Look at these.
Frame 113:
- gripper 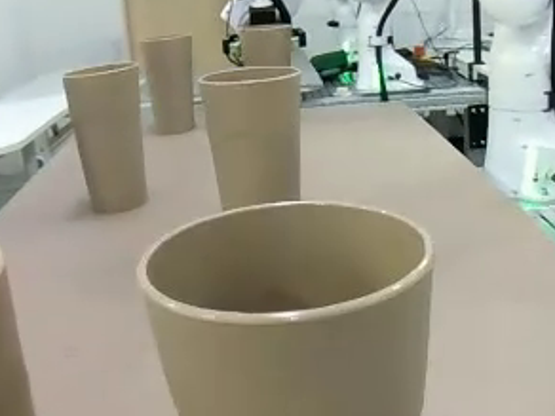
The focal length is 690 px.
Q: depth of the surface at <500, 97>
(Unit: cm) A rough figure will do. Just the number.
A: 107
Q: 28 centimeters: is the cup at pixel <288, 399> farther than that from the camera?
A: No
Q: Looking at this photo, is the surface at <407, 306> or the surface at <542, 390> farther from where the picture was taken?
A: surface at <542, 390>
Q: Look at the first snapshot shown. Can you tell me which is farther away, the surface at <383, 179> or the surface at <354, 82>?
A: surface at <354, 82>
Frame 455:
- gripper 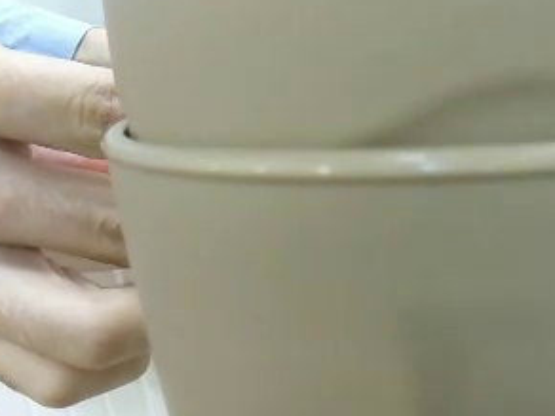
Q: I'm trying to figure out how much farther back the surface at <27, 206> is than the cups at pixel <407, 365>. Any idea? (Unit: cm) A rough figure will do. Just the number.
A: 8
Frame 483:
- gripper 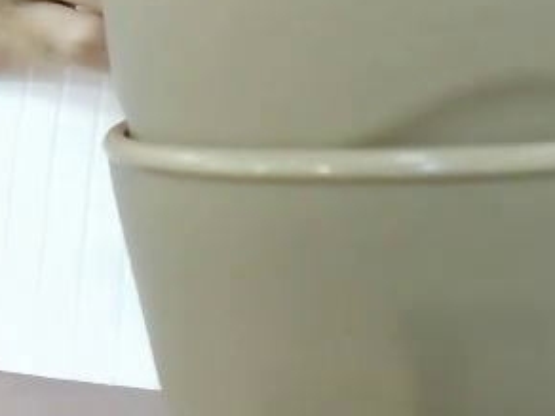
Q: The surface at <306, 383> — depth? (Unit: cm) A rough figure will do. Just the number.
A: 7
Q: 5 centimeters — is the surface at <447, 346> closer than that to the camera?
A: No
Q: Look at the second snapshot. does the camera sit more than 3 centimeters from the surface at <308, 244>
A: Yes
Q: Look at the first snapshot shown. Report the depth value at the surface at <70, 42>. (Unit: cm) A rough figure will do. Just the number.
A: 365
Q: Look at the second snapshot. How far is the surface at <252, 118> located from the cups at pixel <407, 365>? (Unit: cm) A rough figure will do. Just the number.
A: 3
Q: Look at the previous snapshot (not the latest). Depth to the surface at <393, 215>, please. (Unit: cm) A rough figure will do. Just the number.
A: 6
